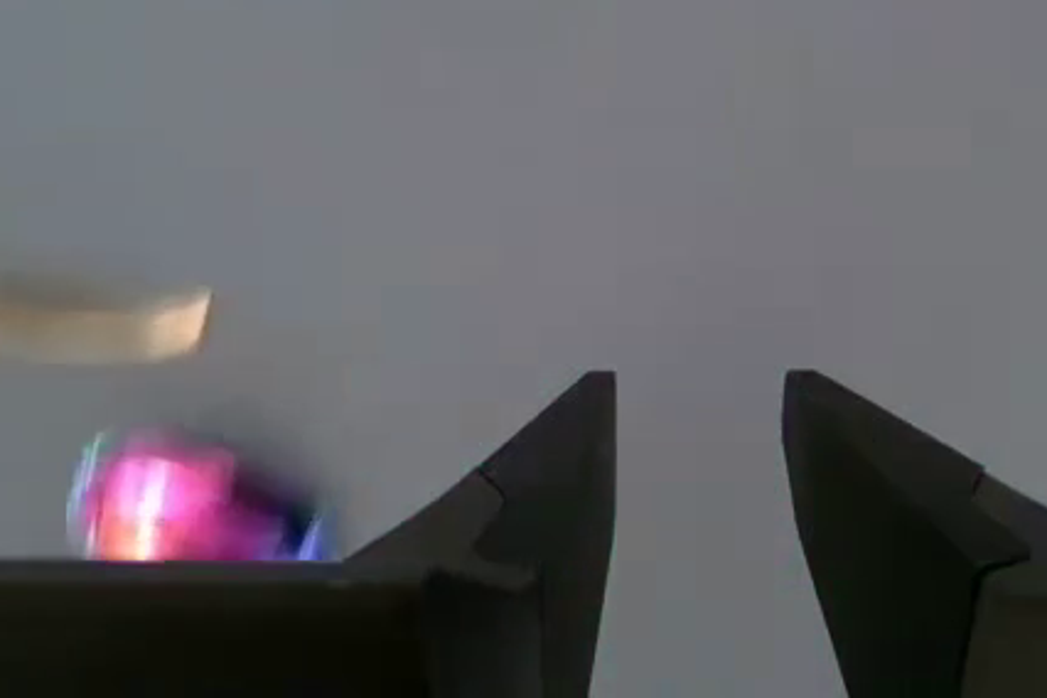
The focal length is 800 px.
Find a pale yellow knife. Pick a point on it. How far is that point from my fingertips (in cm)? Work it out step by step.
Where the fingertips would meet: pixel (698, 403), depth: about 11.0 cm
Pale yellow knife: pixel (45, 320), depth: about 22.4 cm
Forward = object depth - fingertip depth = 22.4 - 11.0 = 11.4 cm
Right of the fingertips: about -17.4 cm
Down from the fingertips: about -0.3 cm
Total distance = sqrt(forward^2 + right^2 + down^2) = sqrt(11.4^2 + (-17.4)^2 + (-0.3)^2) = 20.8 cm
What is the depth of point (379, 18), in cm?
23.3
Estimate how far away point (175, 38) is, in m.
0.232
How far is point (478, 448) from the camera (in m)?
0.221
